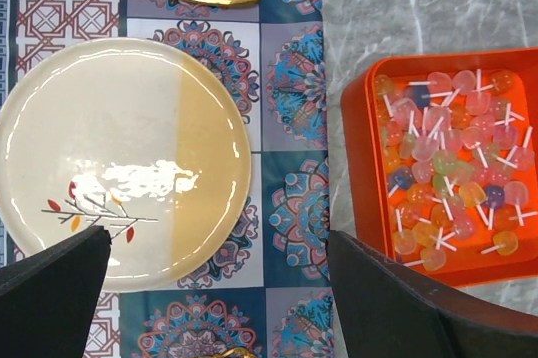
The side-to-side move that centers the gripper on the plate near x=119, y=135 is 3.5 inches to the left.
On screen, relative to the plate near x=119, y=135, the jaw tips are lower.
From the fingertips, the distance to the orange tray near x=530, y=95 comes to 14.7 inches.
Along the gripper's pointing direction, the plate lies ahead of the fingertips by 6.2 inches.
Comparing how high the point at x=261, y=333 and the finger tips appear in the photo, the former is lower.
